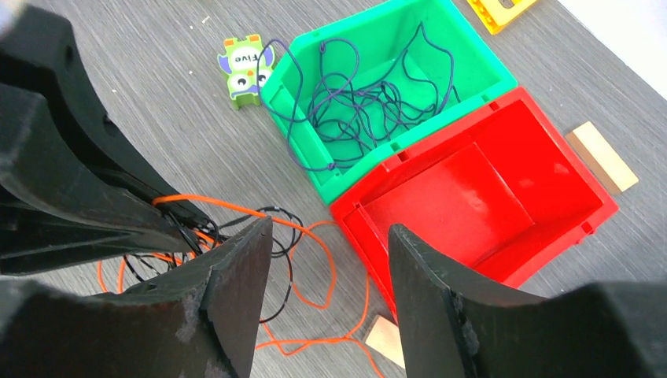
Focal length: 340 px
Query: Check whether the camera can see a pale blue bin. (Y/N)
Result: N.
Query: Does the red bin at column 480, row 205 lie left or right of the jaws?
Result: Right.
